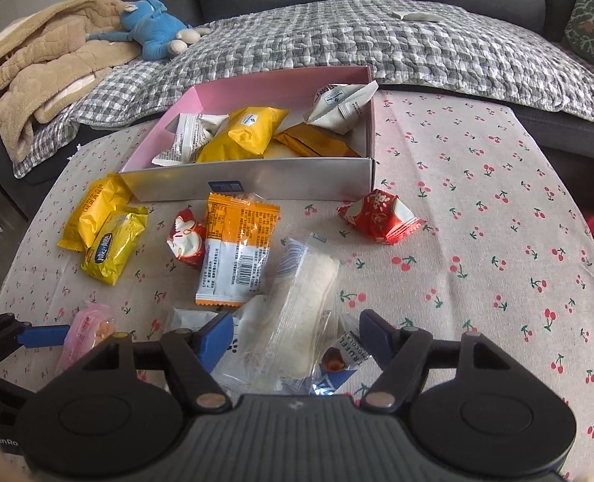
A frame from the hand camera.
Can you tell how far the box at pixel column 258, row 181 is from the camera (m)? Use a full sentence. From the lens, the box at pixel column 258, row 181 is about 0.236 meters away.
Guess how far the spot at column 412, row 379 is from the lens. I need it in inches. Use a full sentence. The spot at column 412, row 379 is at a depth of 2.4 inches.
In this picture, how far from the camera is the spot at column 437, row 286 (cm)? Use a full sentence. The estimated depth of the spot at column 437, row 286 from the camera is 18.1 centimeters.
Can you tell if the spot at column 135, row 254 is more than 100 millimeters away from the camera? Yep.
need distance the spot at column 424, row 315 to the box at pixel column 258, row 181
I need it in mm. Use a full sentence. The spot at column 424, row 315 and the box at pixel column 258, row 181 sit about 165 millimeters from each other.
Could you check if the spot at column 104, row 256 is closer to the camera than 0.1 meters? Nope.
